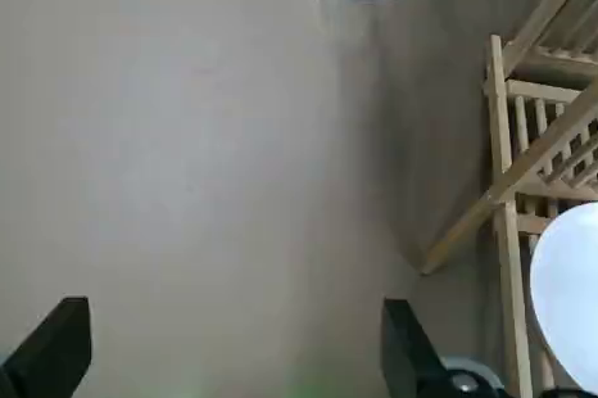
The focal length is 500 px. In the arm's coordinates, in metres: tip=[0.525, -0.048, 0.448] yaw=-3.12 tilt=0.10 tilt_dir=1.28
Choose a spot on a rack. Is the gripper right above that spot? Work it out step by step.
Rack: at (571, 125)
Spot straight below the gripper: (276, 104)
Gap right in the picture ≈ 0.228 m
Gap up in the picture ≈ 0.014 m, after correcting for the viewing angle (in raw pixels, the point is below the landing spot)
Picture right, in the arm's axes = (cos(yaw), sin(yaw)) = (cos(-3.12), sin(-3.12)) = (-1.000, -0.022)
Picture up, in the arm's axes = (-sin(yaw), cos(yaw)) = (0.022, -1.000)
Move = gap right * picture right + gap up * picture up = 0.228 * (-1.000, -0.022) + 0.014 * (0.022, -1.000) = (-0.228, -0.019) m
Target = tip + move = (0.525, -0.048) + (-0.228, -0.019) = (0.297, -0.067) m
Distance to move = sqrt((-0.228)^2 + (-0.019)^2) = 0.229 m
Lined up (within 0.02 m)? 0.229 >= 0.02, so no
